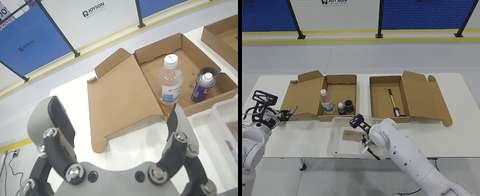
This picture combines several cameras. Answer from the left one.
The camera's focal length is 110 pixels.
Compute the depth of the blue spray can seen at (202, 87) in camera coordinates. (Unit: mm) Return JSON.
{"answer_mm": 300}
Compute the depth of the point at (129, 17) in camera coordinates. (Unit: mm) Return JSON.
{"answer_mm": 2103}
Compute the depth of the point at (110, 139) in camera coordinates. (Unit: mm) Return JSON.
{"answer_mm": 396}
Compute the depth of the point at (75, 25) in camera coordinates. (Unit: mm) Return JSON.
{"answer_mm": 2012}
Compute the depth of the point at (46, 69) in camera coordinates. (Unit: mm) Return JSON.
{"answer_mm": 2477}
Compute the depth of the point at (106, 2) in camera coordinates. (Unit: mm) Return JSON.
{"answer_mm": 1837}
